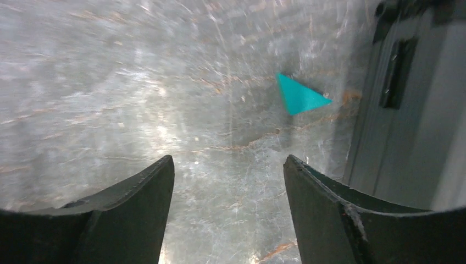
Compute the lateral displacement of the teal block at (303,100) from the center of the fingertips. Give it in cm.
right by 5.8

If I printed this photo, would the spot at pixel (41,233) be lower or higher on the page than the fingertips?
Lower

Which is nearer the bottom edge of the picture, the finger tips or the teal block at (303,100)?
The finger tips

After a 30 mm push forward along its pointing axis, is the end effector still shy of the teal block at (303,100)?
Yes

